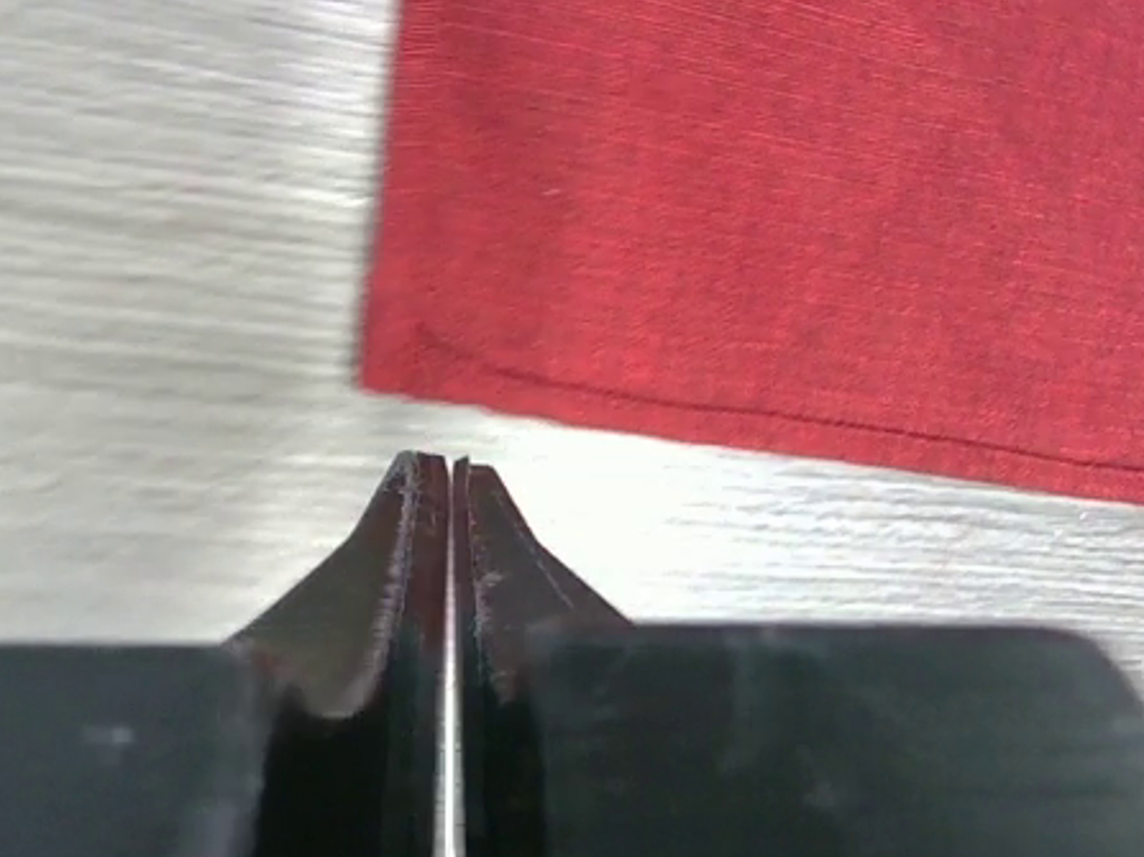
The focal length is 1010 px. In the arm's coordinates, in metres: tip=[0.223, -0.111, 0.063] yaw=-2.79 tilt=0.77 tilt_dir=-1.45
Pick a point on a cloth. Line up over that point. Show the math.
Cloth: pixel (838, 88)
Going straight down, the gripper lands at: (391, 428)
Error right in the picture ≈ 0.092 m
Error up in the picture ≈ 0.068 m
Picture right, in the arm's axes = (cos(yaw), sin(yaw)) = (cos(-2.79), sin(-2.79)) = (-0.939, -0.344)
Picture up, in the arm's axes = (-sin(yaw), cos(yaw)) = (0.344, -0.939)
Move = error right × picture right + error up × picture up = 0.092 × (-0.939, -0.344) + 0.068 × (0.344, -0.939) = (-0.063, -0.096) m
New position = tip + move = (0.223, -0.111) + (-0.063, -0.096) = (0.160, -0.207) m
Length of the move = √((-0.063)² + (-0.096)²) = 0.115 m
Lined up to begin with (within 0.02 m)? 0.115 ≥ 0.02, so no
